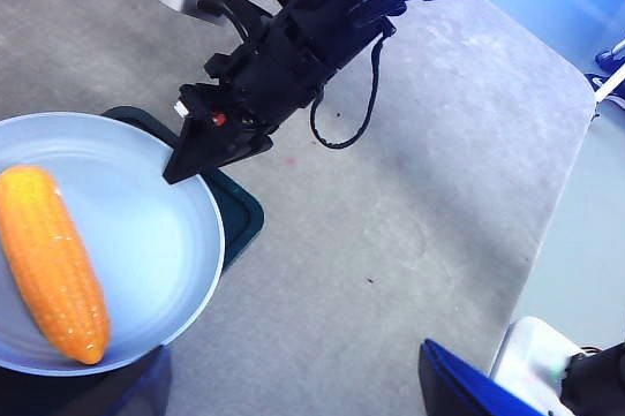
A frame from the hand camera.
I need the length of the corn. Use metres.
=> 0.140 meters
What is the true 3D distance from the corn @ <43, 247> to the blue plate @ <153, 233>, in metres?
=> 0.088 meters
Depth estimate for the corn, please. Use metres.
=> 0.330 meters
